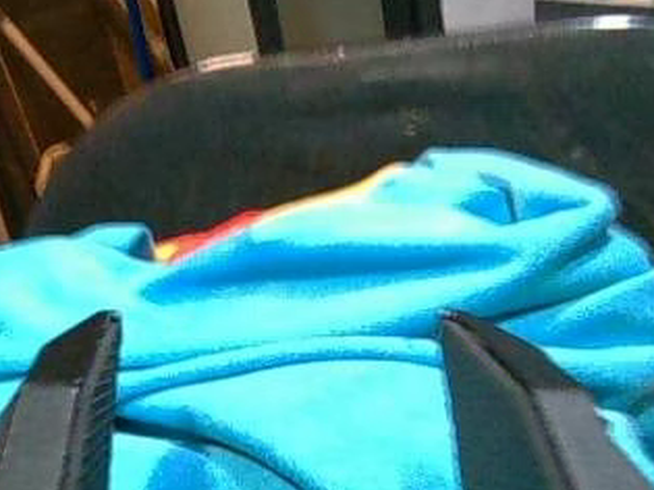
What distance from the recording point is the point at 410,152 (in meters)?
0.370

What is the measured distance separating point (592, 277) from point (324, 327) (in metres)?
0.059

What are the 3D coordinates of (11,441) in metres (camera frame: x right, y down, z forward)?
(-0.030, 0.019, 0.079)

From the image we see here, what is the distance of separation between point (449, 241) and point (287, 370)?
0.047 m

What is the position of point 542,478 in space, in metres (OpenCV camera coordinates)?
(0.020, 0.022, 0.085)

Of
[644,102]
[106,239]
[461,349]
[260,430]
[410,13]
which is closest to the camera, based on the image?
[461,349]

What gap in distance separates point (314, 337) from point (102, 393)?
0.266 feet

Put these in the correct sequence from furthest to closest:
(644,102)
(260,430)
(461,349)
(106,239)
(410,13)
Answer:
1. (410,13)
2. (644,102)
3. (106,239)
4. (260,430)
5. (461,349)

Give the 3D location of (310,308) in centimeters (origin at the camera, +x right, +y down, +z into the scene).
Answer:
(-0.4, 1.3, 17.7)

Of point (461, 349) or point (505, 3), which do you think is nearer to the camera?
point (461, 349)

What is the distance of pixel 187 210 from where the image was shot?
1.310ft

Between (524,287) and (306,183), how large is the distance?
0.701 feet

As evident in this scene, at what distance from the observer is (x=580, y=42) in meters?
0.351

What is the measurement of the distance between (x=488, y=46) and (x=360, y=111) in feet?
0.191

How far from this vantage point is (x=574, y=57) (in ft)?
1.154

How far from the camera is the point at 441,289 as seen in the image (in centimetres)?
17.7

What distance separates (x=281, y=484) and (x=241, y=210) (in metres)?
0.256

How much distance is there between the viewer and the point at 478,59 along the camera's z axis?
0.360 meters

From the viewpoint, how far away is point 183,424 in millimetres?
155

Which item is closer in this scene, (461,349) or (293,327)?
(461,349)

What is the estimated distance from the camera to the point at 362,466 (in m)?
0.140

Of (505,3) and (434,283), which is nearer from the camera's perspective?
(434,283)

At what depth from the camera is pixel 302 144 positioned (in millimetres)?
381
